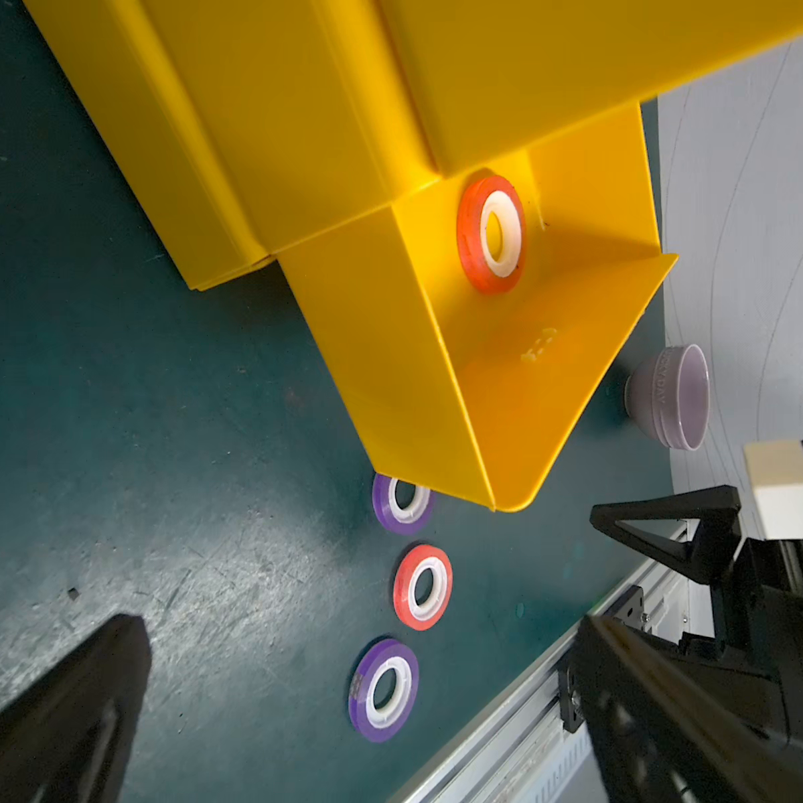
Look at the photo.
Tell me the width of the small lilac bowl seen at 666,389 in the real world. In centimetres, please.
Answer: 10 centimetres
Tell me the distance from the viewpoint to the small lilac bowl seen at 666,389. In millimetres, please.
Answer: 489 millimetres
